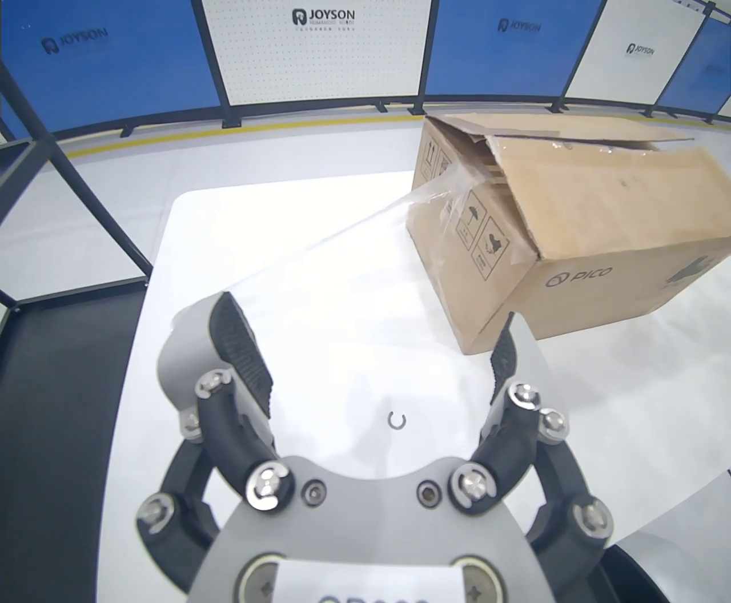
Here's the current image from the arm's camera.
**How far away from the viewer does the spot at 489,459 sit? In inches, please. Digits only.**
2.5

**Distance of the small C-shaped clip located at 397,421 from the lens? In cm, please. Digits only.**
27.6

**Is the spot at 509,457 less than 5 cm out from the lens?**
No.

